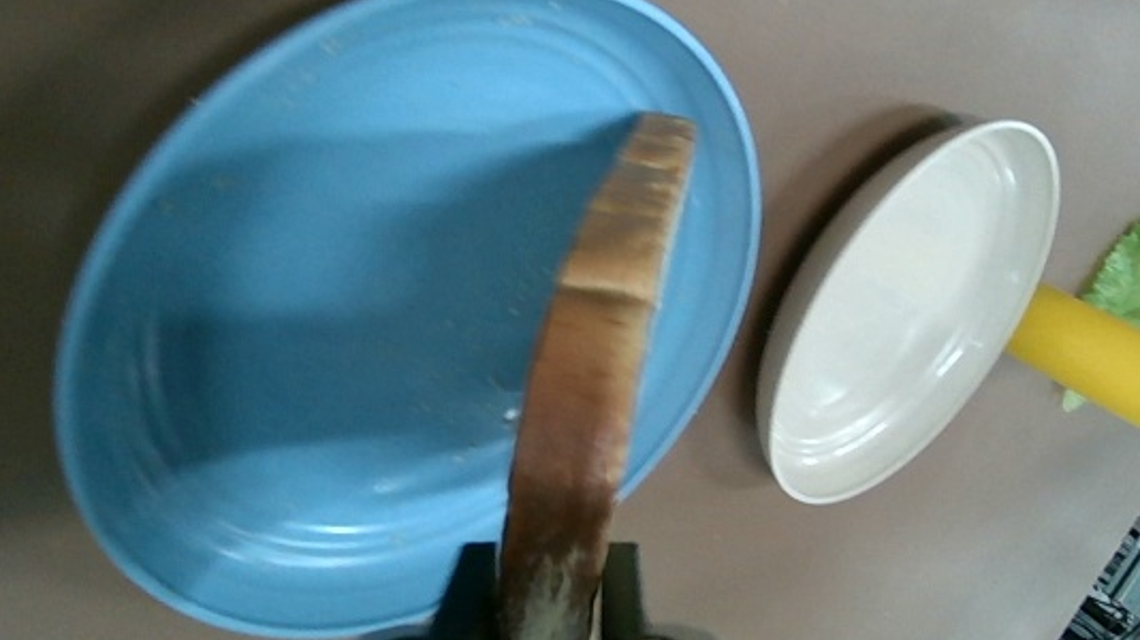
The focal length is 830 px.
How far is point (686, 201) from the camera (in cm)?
27.0
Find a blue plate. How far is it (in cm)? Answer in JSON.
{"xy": [317, 284], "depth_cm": 20.7}
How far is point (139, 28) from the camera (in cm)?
16.5
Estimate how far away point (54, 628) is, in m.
0.22
